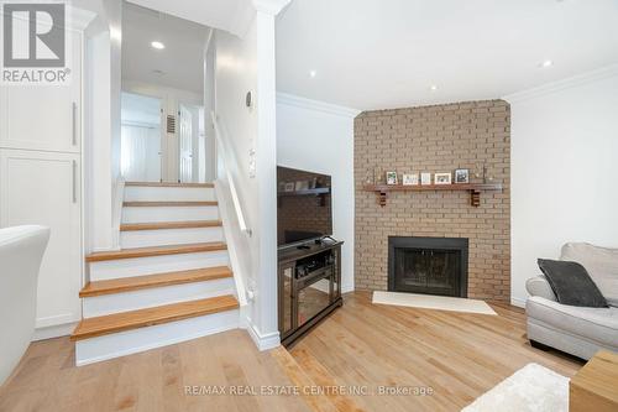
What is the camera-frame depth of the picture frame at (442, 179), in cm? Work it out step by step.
Opposite edges: (433, 178), (452, 178)
Actual span across the line of sight ≈ 24.2 cm
Apparent span = 452 - 433 = 19 px
Focal length ≈ 250 px
Depth = focal length × actual span / apparent span = 250 × 24.2 / 19 = 318.4 cm
